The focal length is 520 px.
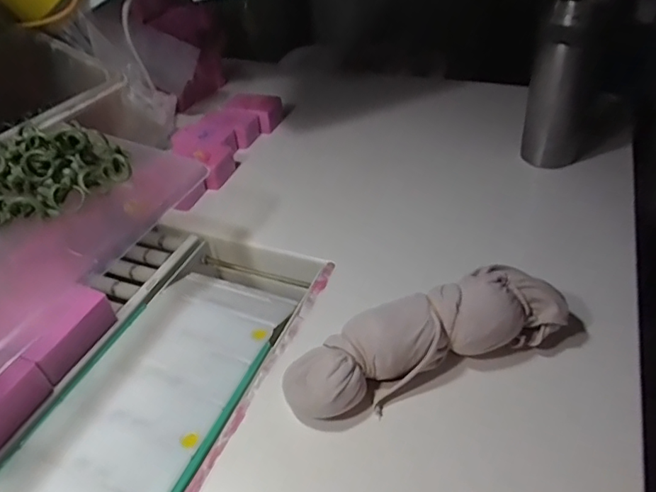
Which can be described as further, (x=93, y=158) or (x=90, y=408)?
(x=93, y=158)

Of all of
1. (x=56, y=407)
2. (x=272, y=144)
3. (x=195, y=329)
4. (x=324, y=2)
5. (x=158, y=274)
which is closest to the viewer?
(x=56, y=407)

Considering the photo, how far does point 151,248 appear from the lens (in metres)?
0.509

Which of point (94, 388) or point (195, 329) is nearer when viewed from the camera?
point (94, 388)

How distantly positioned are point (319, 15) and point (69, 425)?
3.727ft

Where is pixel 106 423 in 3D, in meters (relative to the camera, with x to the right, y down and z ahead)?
(-0.152, 0.122, 0.358)

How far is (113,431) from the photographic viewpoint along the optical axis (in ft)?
1.160

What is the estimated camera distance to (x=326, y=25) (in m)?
1.257

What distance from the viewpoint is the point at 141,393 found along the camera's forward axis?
37.4 centimetres

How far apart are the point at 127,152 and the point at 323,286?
20.3 cm

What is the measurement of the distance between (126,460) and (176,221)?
26.6 centimetres

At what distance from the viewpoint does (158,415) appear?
0.362 m

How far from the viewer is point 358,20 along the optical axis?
1118 millimetres

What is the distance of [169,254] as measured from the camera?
501 millimetres

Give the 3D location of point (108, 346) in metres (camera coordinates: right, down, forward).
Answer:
(-0.175, 0.080, 0.415)

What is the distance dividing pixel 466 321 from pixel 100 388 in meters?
0.267

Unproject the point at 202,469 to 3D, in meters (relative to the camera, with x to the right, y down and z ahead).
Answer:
(-0.081, 0.145, 0.339)

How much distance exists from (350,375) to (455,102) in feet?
1.795

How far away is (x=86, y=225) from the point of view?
0.392 metres

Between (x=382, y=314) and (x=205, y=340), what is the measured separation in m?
0.142

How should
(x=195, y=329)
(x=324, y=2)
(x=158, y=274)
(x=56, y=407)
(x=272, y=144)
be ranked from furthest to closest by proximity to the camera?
(x=324, y=2)
(x=272, y=144)
(x=158, y=274)
(x=195, y=329)
(x=56, y=407)

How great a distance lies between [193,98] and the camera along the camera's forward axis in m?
0.744

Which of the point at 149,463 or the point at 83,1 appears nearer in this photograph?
the point at 149,463
